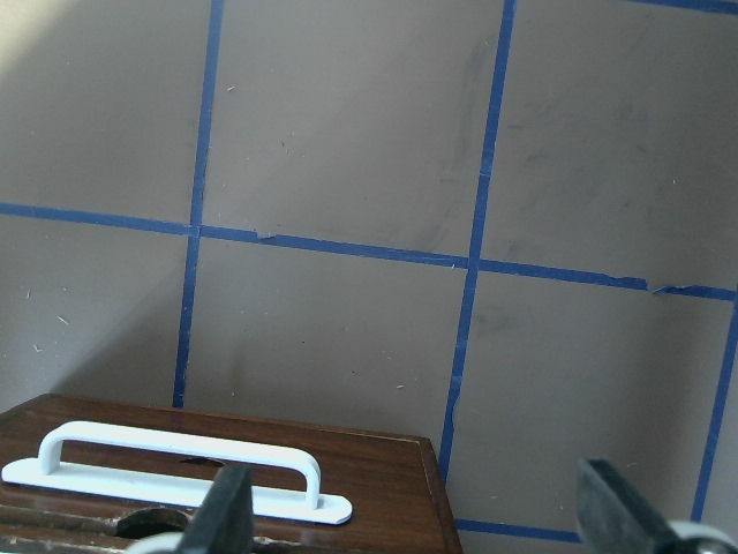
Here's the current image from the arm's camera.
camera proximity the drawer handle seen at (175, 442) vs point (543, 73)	The drawer handle seen at (175, 442)
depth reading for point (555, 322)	0.466 metres
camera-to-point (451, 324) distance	0.467 metres
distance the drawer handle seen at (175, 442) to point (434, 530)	0.162 metres
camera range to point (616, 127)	0.450 metres
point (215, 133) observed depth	0.453 metres
